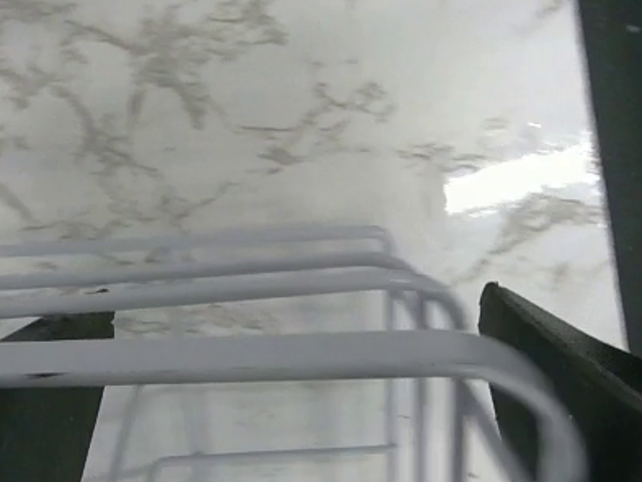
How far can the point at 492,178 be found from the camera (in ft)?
0.643

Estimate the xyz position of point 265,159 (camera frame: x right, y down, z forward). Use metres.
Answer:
(-0.017, -0.025, 0.193)

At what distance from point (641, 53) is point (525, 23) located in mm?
36

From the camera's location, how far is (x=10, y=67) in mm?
183

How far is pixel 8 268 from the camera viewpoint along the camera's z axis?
0.206 meters

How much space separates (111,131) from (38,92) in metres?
0.024

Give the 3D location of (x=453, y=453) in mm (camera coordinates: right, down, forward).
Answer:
(47, 76, 232)

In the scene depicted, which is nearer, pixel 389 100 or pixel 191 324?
pixel 389 100

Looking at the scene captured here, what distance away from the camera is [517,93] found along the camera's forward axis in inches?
7.36

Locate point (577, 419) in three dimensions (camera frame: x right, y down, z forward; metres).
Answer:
(0.039, 0.027, 0.098)

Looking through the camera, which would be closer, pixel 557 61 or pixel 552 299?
pixel 557 61

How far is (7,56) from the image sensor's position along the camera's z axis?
0.182 m

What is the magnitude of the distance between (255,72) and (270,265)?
0.061m

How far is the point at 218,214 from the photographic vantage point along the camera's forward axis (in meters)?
0.200

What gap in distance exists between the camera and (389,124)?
19.0cm

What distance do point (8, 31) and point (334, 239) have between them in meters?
0.114

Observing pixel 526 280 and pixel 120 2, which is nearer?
pixel 120 2

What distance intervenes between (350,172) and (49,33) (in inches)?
3.80

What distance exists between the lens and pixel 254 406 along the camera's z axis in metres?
0.225

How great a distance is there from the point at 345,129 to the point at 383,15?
0.034 metres

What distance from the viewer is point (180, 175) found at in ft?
0.641
